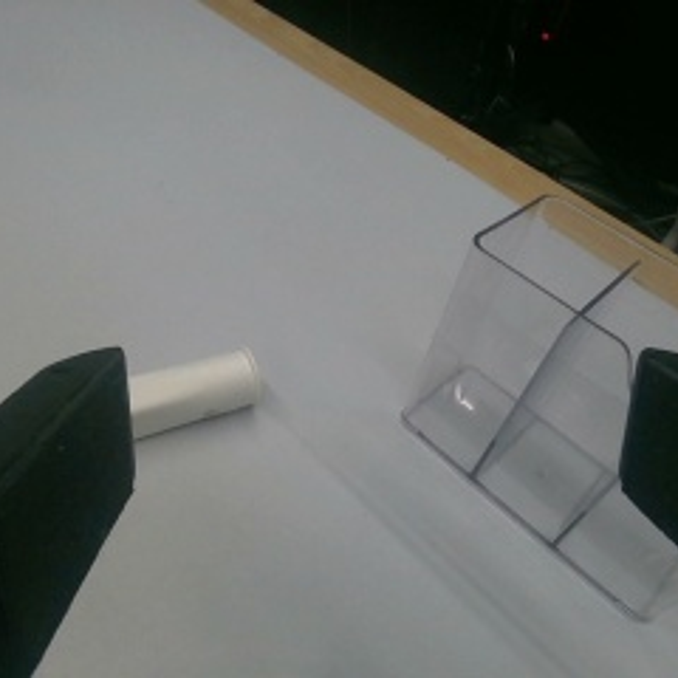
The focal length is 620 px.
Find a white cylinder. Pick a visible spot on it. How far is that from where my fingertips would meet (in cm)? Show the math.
Where the fingertips would meet: at (359, 374), depth ≈ 11.2 cm
White cylinder: at (193, 391), depth ≈ 24.7 cm
Forward = object depth − fingertip depth = 24.7 − 11.2 = 13.5 cm
Right of the fingertips ≈ -5.6 cm
Down from the fingertips ≈ 1.5 cm
Distance = √(forward² + right² + down²) = √(13.5² + (-5.6)² + 1.5²) = 14.7 cm
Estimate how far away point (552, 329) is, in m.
0.202
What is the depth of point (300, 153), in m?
0.432
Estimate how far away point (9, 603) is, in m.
0.062
